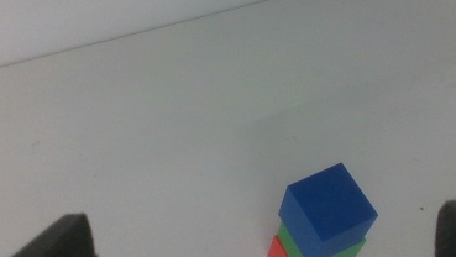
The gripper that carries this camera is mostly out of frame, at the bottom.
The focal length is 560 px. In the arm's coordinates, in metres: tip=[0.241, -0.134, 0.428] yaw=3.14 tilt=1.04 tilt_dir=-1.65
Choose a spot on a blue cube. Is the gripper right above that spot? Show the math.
Blue cube: at (328, 210)
Going straight down, the gripper lands: below the image
Offset right in the image ≈ 0.083 m
Offset up in the image ≈ 0.146 m
Image right, in the arm's axes = (cos(yaw), sin(yaw)) = (cos(3.14), sin(3.14)) = (-1.000, 0.002)
Image up, in the arm's axes = (-sin(yaw), cos(yaw)) = (-0.002, -1.000)
Move = offset right × image right + offset up × image up = 0.083 × (-1.000, 0.002) + 0.146 × (-0.002, -1.000) = (-0.083, -0.146) m
Target = tip + move = (0.241, -0.134) + (-0.083, -0.146) = (0.158, -0.280) m
Distance to move = √((-0.083)² + (-0.146)²) = 0.168 m
Lined up (within 0.02 m)? 0.168 ≥ 0.02, so no
